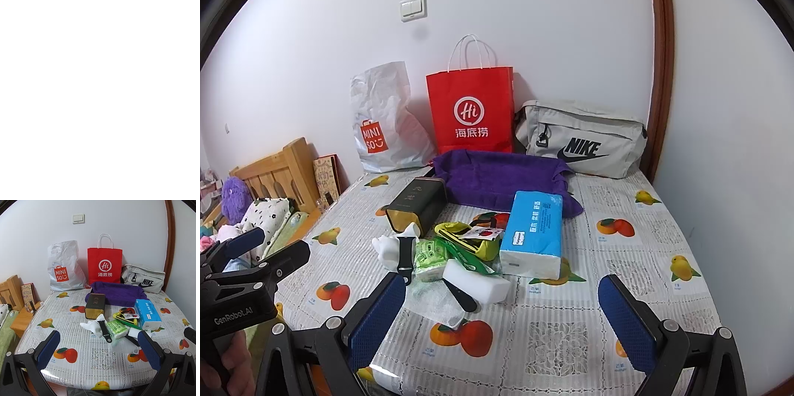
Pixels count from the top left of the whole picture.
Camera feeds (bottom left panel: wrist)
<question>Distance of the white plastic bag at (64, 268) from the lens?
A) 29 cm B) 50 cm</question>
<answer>B)</answer>
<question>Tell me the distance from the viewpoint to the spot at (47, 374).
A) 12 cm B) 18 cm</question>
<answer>B)</answer>
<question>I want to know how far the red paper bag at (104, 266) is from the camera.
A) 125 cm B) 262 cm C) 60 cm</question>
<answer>C)</answer>
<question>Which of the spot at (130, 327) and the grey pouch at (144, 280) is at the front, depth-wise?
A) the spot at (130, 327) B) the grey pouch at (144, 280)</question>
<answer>A)</answer>
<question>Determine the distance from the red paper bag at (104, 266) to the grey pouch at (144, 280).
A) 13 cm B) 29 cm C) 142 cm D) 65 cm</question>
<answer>B)</answer>
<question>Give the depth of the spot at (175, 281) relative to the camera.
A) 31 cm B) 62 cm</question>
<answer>B)</answer>
